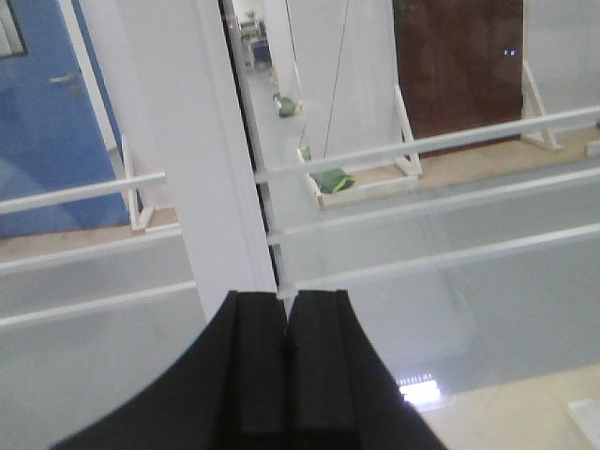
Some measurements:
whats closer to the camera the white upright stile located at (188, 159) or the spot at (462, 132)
white upright stile located at (188, 159)
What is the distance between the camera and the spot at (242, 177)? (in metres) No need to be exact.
0.42
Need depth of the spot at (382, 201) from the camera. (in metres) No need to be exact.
0.45
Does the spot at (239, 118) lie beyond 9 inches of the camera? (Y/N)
Y
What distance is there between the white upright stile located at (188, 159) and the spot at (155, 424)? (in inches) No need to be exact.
14
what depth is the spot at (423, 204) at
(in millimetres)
452
